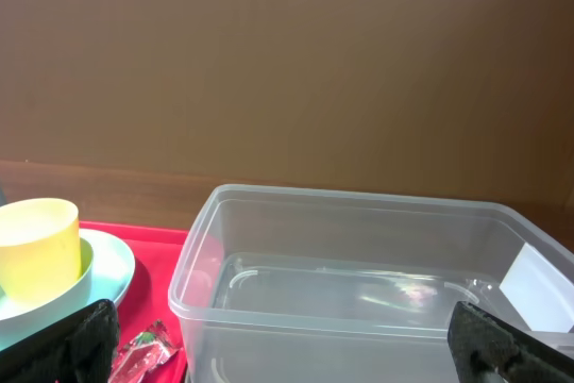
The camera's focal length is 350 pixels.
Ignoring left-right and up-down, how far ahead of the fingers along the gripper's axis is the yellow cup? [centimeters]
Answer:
18.7 centimetres
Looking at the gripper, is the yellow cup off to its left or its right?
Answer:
left
